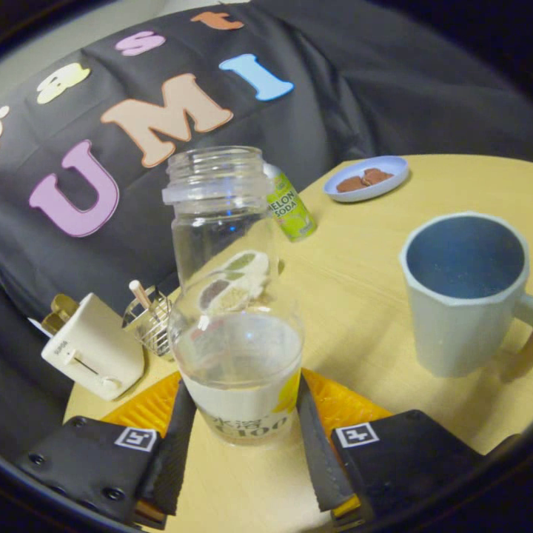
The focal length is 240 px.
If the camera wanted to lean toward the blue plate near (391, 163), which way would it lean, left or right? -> right
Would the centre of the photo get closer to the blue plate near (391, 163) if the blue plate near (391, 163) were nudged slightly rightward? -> no
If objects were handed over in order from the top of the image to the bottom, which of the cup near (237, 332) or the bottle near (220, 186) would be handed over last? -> the cup
